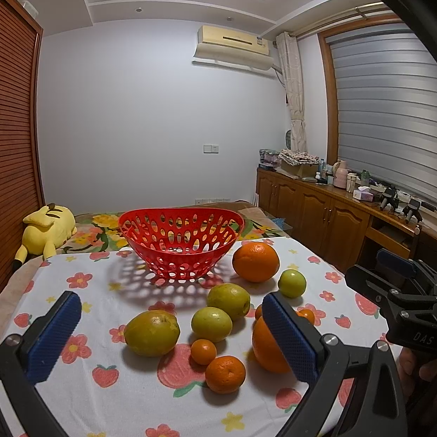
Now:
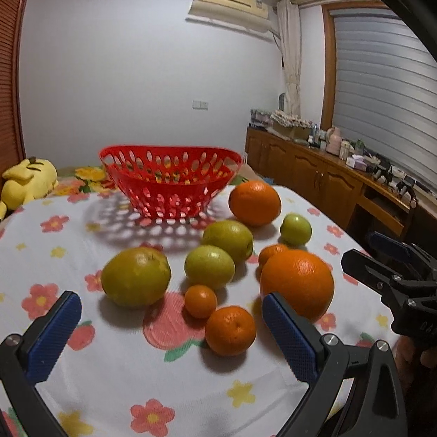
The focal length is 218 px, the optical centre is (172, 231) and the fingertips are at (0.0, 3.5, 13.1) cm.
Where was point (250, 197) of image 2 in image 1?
[250, 259]
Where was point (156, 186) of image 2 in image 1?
[168, 256]
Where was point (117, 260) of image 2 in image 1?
[137, 321]
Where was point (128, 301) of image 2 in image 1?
[146, 352]
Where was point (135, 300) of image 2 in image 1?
[151, 352]
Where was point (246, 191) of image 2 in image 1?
[247, 253]
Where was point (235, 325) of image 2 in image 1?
[227, 371]
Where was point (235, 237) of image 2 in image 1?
[233, 299]
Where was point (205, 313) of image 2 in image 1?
[207, 361]
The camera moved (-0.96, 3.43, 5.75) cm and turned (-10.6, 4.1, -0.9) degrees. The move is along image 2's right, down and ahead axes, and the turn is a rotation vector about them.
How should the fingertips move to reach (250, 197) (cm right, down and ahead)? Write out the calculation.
Match in image 1: (250, 259)
Lens distortion: too large to triangulate
Depth ≈ 32.0 cm
Right of the camera ≈ 12.1 cm
Down from the camera ≈ -5.3 cm
Offset = (right, down, depth) - fingertips = (12.1, -5.3, 32.0) - (0.0, 3.5, 13.1) = (12.1, -8.8, 18.9) cm
Is that point where the fingertips would close? no
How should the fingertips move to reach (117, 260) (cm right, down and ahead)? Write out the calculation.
Match in image 1: (137, 321)
Lens distortion: too large to triangulate
Depth ≈ 19.9 cm
Right of the camera ≈ -5.2 cm
Down from the camera ≈ 2.8 cm
Offset = (right, down, depth) - fingertips = (-5.2, 2.8, 19.9) - (0.0, 3.5, 13.1) = (-5.2, -0.7, 6.8) cm
Is that point where the fingertips would close? no
